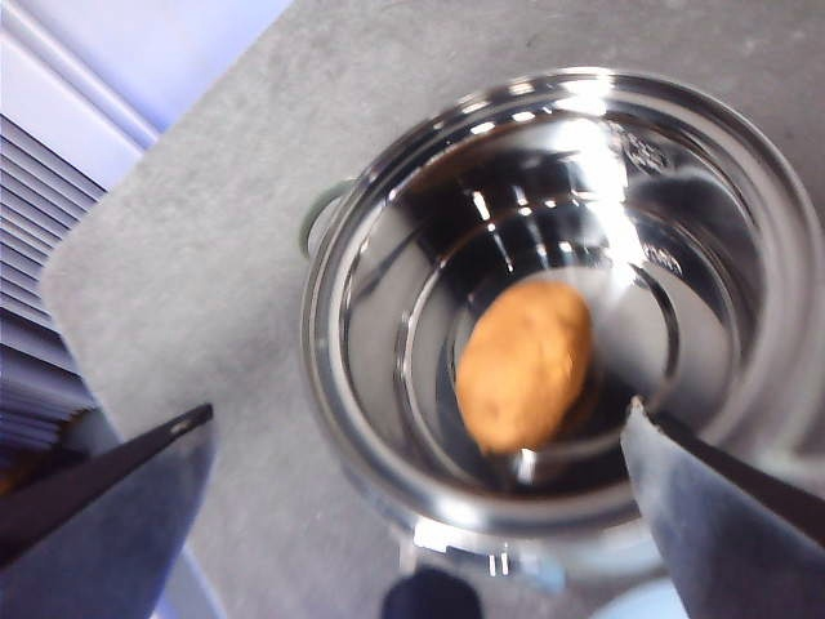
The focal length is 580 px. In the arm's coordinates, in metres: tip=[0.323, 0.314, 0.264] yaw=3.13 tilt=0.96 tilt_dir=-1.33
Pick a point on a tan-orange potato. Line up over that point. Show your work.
Tan-orange potato: at (527, 365)
Going straight down, the gripper lands at: (516, 518)
Offset right in the picture ≈ 0.006 m
Offset up in the picture ≈ 0.075 m
Picture right, in the arm's axes = (cos(yaw), sin(yaw)) = (cos(3.13), sin(3.13)) = (-1.000, 0.012)
Picture up, in the arm's axes = (-sin(yaw), cos(yaw)) = (-0.012, -1.000)
Move = offset right × picture right + offset up × picture up = 0.006 × (-1.000, 0.012) + 0.075 × (-0.012, -1.000) = (-0.007, -0.075) m
New position = tip + move = (0.323, 0.314) + (-0.007, -0.075) = (0.316, 0.239) m
Distance to move = √((-0.007)² + (-0.075)²) = 0.075 m
Lined up to begin with (within 0.02 m)? 0.075 ≥ 0.02, so no
